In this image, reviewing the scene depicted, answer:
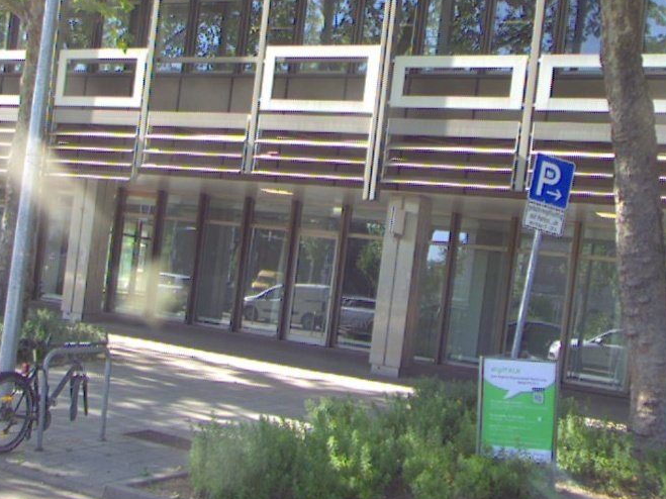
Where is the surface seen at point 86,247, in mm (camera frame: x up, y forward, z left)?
(39, 21483, 5408)

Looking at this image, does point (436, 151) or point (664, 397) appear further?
point (436, 151)

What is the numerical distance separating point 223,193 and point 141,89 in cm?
354

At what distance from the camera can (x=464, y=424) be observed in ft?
36.5

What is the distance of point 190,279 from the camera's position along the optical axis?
2523 centimetres

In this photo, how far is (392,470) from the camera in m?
8.41

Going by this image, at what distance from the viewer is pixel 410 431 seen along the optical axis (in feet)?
35.5

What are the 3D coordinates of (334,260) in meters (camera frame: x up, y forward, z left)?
(-0.25, 24.14, -0.01)

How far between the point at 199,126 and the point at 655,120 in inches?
401

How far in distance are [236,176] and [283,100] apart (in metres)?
1.67

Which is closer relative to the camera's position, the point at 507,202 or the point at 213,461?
the point at 213,461

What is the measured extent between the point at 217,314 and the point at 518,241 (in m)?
9.39

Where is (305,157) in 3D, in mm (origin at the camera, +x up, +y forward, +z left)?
(1613, 18247, 522)

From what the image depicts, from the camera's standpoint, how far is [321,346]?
71.8ft

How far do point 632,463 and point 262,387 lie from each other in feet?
21.2

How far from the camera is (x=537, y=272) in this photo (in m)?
23.6

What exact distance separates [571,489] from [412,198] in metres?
9.27

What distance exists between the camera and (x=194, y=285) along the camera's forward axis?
921 inches

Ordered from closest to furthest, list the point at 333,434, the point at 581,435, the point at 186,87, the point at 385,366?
the point at 333,434
the point at 581,435
the point at 385,366
the point at 186,87

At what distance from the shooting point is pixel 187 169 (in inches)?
736

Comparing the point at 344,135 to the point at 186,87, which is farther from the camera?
the point at 186,87

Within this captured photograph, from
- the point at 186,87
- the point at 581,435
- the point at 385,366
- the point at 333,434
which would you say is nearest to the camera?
the point at 333,434

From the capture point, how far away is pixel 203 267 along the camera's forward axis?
2325 centimetres
